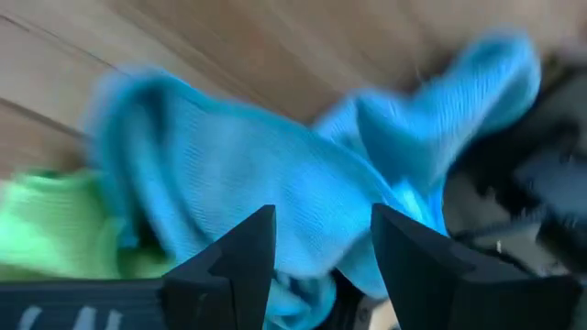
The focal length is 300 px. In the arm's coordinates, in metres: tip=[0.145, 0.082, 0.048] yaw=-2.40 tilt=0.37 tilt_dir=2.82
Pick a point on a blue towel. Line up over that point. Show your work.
Blue towel: at (274, 174)
Where the gripper would land: (294, 126)
Error right in the image ≈ -0.014 m
Error up in the image ≈ -0.010 m
Image right, in the arm's axes = (cos(yaw), sin(yaw)) = (cos(-2.40), sin(-2.40)) = (-0.737, -0.675)
Image up, in the arm's axes = (-sin(yaw), cos(yaw)) = (0.675, -0.737)
Move = error right × image right + error up × image up = -0.014 × (-0.737, -0.675) + (-0.010) × (0.675, -0.737) = (0.004, 0.017) m
New position = tip + move = (0.145, 0.082) + (0.004, 0.017) = (0.149, 0.099) m
Length of the move = √(0.004² + 0.017²) = 0.017 m
Lined up before the move (within 0.02 m)? 0.017 < 0.02, so yes
